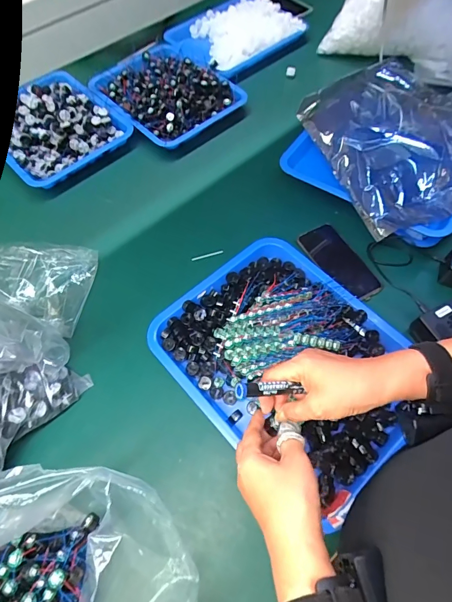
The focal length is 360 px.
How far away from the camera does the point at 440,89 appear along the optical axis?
79.9cm

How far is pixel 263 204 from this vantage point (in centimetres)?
72.1

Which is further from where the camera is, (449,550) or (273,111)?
(273,111)

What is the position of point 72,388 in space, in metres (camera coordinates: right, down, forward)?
(-0.233, 0.134, 0.551)

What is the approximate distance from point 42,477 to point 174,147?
2.139 ft

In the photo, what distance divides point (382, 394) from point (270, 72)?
78.6 cm

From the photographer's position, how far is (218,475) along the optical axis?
0.508 metres

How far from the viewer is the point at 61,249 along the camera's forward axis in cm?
68.0

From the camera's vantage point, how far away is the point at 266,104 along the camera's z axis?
0.865m

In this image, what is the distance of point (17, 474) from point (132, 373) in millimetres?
269

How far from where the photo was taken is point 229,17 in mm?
894

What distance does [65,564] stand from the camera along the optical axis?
0.424m

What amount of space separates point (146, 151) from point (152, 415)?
0.543 metres

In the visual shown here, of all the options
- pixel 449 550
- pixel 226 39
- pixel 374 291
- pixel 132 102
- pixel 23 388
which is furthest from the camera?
pixel 226 39

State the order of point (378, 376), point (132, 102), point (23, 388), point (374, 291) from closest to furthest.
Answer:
point (378, 376) → point (23, 388) → point (374, 291) → point (132, 102)

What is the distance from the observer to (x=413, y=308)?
601 millimetres

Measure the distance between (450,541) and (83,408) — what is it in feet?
1.649

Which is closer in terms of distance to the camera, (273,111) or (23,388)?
(23,388)

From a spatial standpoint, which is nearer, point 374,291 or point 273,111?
point 374,291

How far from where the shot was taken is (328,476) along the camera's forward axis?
481 mm

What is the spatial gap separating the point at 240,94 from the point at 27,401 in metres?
0.743

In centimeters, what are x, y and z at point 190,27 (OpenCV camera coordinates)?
(-9.1, -70.4, 93.1)

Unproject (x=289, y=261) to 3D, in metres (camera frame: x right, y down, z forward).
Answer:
(0.112, -0.070, 0.641)
